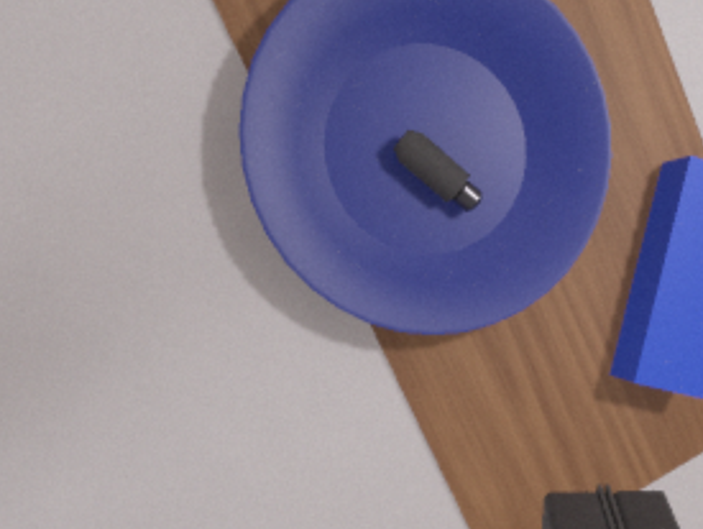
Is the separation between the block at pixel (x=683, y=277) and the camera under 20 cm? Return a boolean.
false

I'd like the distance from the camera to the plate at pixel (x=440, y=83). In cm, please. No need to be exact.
40 cm

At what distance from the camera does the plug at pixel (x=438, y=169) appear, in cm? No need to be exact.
38 cm

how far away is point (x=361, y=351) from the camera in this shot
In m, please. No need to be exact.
0.40 m

